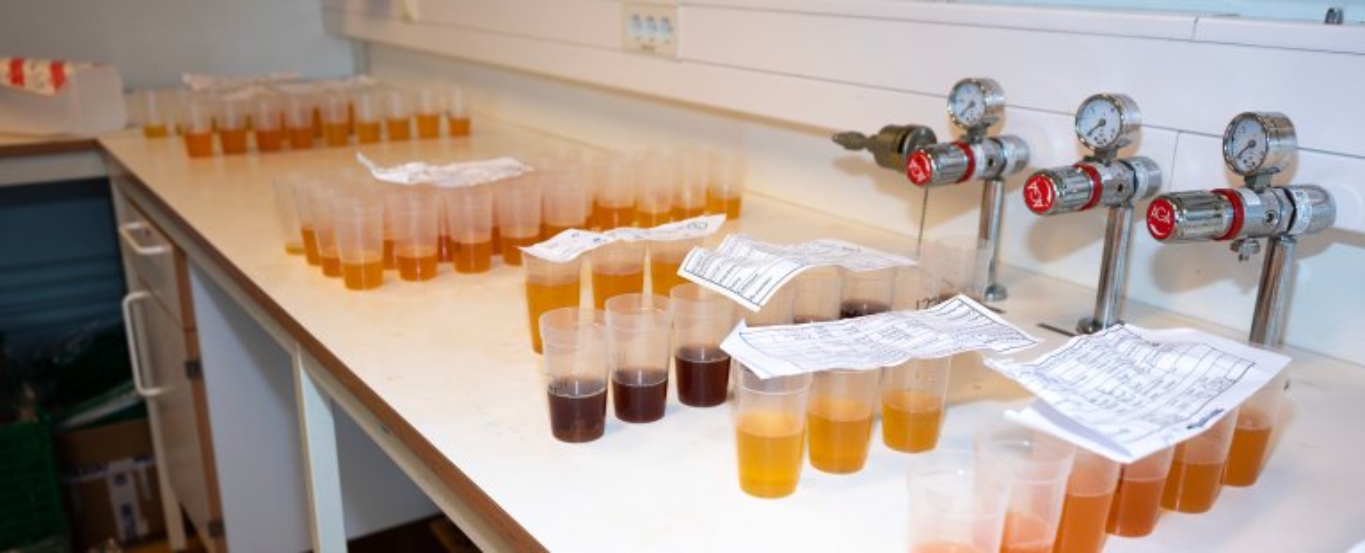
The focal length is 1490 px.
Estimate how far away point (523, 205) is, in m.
1.899
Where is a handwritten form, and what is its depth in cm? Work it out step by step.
Position in the image: (873, 338)
Endpoints: (727, 352), (1033, 338)
Span in the image = √((1033 − 727)² + (352 − 338)²) = 306 px
True span ≈ 27.7 cm
Depth = focal length × true span ÷ span in the image = 1490 × 27.7 ÷ 306 = 134.9 cm
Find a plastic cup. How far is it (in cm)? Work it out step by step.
Position in the image: (770, 431)
Endpoints: (768, 379), (770, 496)
Span in the image = √((770 − 768)² + (496 − 379)²) = 117 px
True span ≈ 10.0 cm
Depth = focal length × true span ÷ span in the image = 1490 × 10.0 ÷ 117 = 127.4 cm
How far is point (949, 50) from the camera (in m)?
1.817
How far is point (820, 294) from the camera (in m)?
1.516
